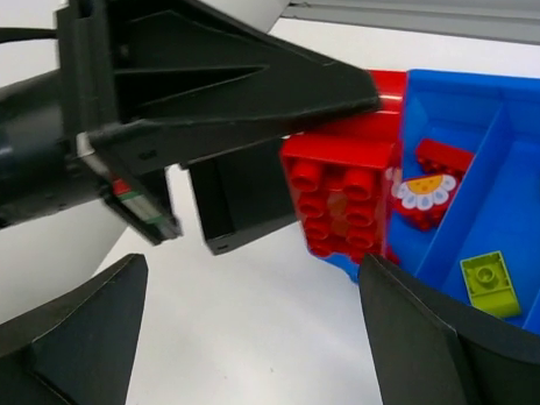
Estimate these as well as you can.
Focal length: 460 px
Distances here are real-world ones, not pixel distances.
Point [514, 331] from point [528, 141], distance? Roughly is fine.
Answer: about 384 millimetres
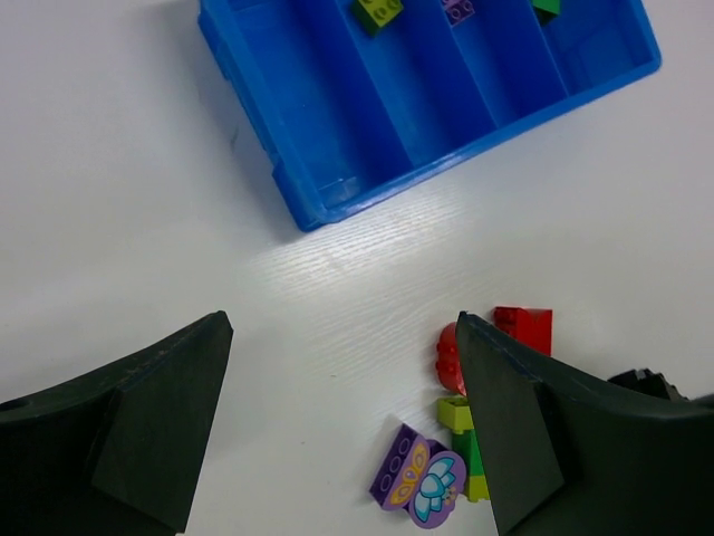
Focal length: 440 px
Point [645, 314] from point [343, 258], distance? Roughly is fine.
Answer: about 341 millimetres
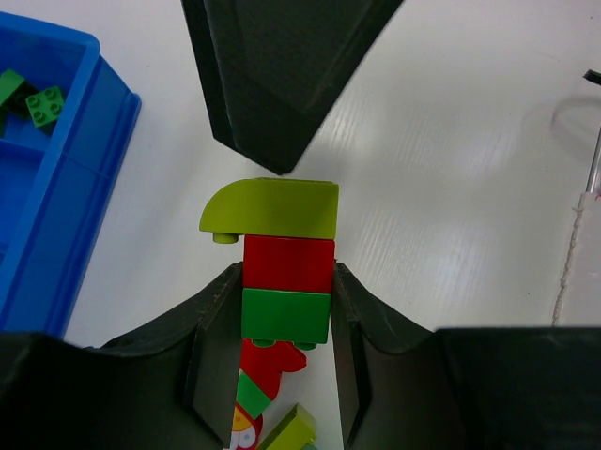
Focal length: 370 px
Point [84, 286] from point [426, 47], distance? Roughly is fine.
Answer: about 394 millimetres
